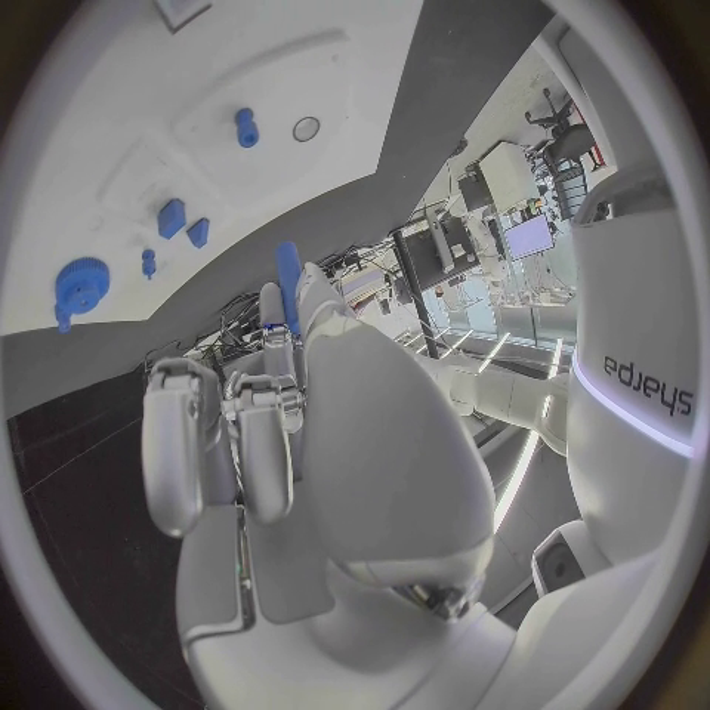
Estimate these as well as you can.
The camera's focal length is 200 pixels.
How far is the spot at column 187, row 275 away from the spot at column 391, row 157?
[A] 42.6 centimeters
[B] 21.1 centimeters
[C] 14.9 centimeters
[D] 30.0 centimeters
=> D
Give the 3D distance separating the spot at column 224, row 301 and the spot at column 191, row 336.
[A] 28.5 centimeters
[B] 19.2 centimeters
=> B
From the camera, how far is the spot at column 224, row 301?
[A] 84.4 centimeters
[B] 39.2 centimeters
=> B
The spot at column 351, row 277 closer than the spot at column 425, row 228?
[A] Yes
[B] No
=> A
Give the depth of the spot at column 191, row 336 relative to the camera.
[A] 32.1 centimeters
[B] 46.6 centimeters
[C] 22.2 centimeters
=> B
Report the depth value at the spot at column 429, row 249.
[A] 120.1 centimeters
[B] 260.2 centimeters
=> A
